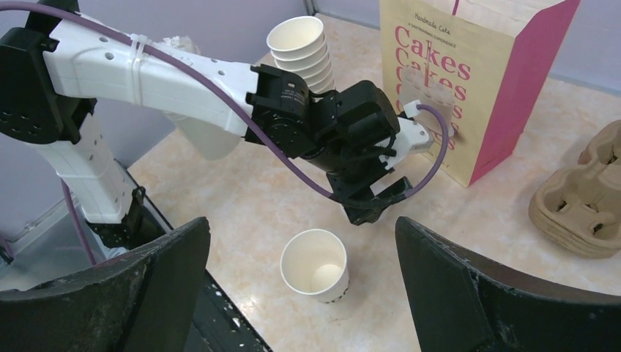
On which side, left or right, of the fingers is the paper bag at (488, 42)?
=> I'm going with right.
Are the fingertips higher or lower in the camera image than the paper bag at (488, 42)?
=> The fingertips are lower in the camera image.
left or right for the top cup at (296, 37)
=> That's left.
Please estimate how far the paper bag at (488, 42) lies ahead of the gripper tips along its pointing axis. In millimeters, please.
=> 249 millimeters or so.
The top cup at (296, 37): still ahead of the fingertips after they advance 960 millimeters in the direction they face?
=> no
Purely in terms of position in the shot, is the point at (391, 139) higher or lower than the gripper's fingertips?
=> In the shot, the point at (391, 139) appears higher than the gripper's fingertips.
